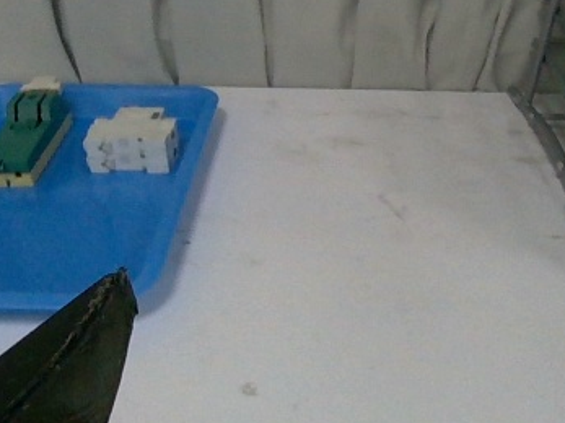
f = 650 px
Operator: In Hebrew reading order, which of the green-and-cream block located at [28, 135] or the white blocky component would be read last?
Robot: the green-and-cream block
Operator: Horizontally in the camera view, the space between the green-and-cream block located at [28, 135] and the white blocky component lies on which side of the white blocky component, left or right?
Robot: left
